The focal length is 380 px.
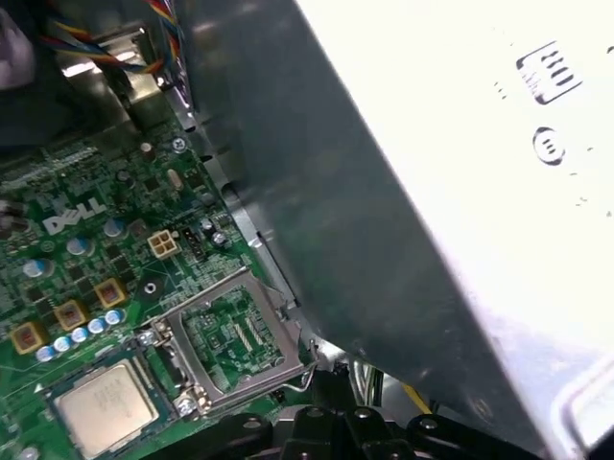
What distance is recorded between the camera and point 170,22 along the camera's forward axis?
0.12m

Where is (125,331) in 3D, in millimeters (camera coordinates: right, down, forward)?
(-84, 44, 173)

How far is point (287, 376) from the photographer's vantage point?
18.0 cm

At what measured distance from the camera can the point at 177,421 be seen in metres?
0.17

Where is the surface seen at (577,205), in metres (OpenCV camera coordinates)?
(0.043, -0.005, 0.060)

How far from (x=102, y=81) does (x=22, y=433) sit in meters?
0.15

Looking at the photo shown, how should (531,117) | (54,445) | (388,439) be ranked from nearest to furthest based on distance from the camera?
1. (531,117)
2. (388,439)
3. (54,445)

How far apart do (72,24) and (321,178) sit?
4.60 inches

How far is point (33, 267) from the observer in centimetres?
16.2

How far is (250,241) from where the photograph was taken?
198 millimetres

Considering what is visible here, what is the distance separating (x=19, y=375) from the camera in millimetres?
162

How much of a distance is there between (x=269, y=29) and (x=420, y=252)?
0.05 meters

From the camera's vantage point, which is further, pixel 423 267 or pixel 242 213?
pixel 242 213

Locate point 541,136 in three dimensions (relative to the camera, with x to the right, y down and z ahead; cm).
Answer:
(3.8, -1.6, 6.1)

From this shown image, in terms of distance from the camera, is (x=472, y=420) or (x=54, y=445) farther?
(x=54, y=445)

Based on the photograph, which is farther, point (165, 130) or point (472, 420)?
point (165, 130)

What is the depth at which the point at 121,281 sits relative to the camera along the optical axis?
17.5 cm

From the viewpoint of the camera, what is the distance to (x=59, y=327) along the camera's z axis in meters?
0.17

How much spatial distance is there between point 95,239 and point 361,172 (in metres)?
0.16

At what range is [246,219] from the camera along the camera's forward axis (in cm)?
20.0

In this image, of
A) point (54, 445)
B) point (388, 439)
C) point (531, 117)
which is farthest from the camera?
point (54, 445)

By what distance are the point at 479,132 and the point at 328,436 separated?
7.8 cm

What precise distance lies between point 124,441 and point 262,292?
0.09 meters
